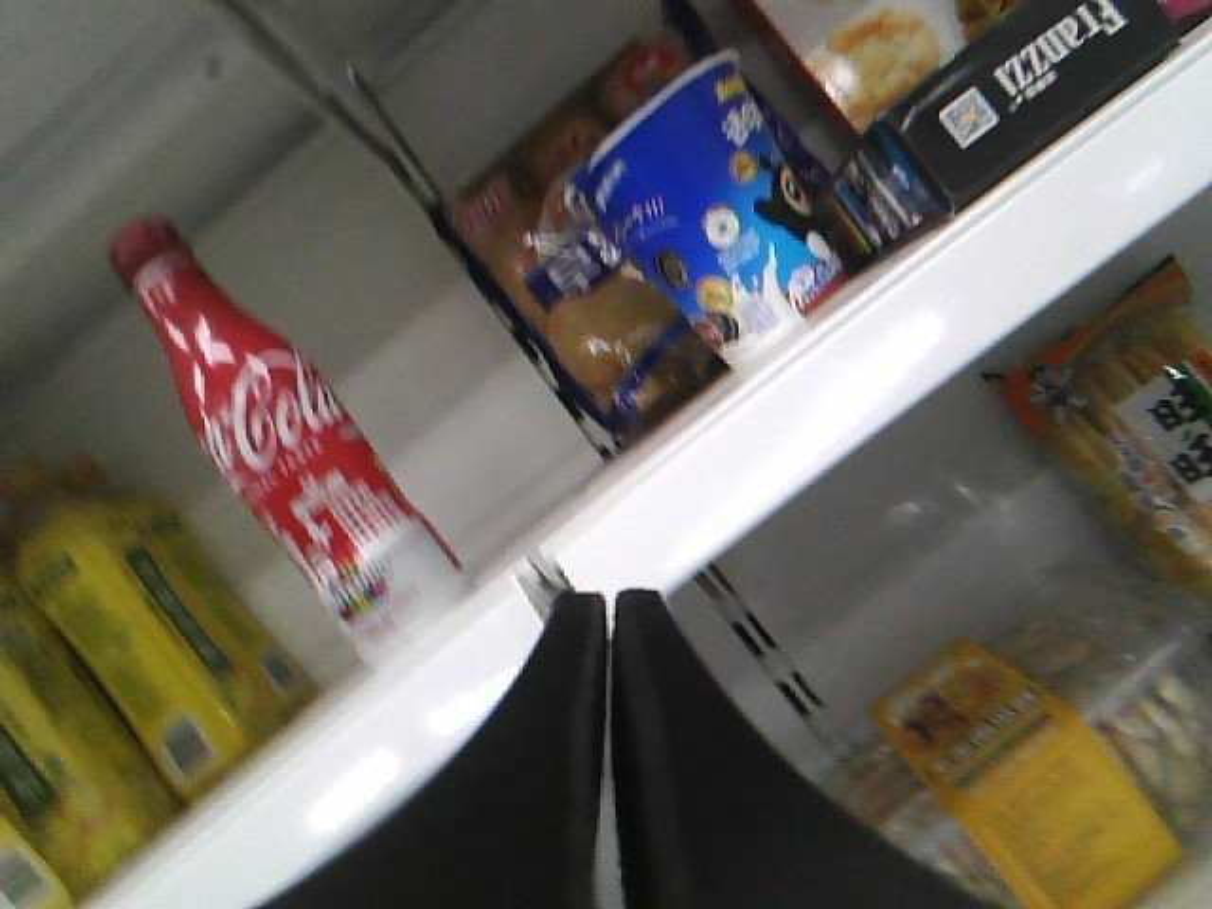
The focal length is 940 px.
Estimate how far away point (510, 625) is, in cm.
29.0
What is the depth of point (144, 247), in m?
0.36
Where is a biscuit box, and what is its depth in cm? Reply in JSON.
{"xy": [1025, 84], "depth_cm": 28.0}
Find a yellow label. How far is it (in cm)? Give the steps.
Location: (1042, 794)
Edges: (967, 832), (1091, 730)
Apparent size = sqrt((1091 - 967)^2 + (832 - 730)^2) = 161 px
True size: about 7.0 cm
Depth = focal length * true size / apparent size = 940 * 7.0 / 161 = 40.9 cm
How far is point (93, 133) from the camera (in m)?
0.47
